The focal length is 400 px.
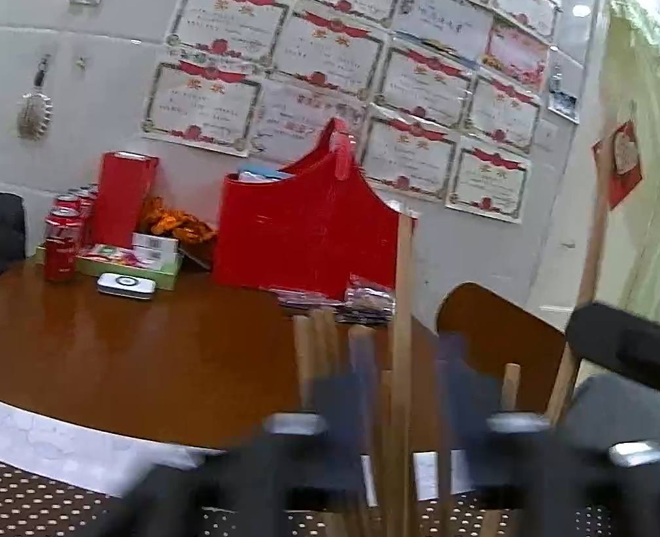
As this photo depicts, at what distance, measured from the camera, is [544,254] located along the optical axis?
1.225 m

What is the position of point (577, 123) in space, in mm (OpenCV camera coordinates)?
(822, -490, 1107)

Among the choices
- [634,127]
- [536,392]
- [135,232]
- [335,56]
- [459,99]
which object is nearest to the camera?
[536,392]

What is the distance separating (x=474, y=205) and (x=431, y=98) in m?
0.336

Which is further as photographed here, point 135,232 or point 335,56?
point 335,56

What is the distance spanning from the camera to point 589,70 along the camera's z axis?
1.060m

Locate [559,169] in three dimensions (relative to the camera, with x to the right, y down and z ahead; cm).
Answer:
(74.6, -32.5, 114.0)

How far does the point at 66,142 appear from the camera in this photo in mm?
796

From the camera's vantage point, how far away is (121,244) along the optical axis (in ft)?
2.517

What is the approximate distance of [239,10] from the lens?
0.803m

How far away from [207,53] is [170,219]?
39.3 cm

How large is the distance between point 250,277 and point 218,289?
0.258 feet

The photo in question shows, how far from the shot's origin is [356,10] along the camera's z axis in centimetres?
86.1

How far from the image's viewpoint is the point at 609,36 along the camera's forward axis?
1.030 m

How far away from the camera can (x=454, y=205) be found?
1.085 m

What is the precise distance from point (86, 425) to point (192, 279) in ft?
1.587

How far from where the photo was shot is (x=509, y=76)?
1003mm

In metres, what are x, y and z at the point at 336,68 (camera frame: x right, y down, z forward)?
(0.002, -0.485, 0.902)

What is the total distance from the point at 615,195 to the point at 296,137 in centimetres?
136.6

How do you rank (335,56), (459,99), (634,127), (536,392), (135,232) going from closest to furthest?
(536,392)
(135,232)
(335,56)
(459,99)
(634,127)

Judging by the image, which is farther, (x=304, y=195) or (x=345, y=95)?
(x=345, y=95)

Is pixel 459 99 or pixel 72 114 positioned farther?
pixel 459 99

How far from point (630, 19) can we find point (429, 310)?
139.7 centimetres
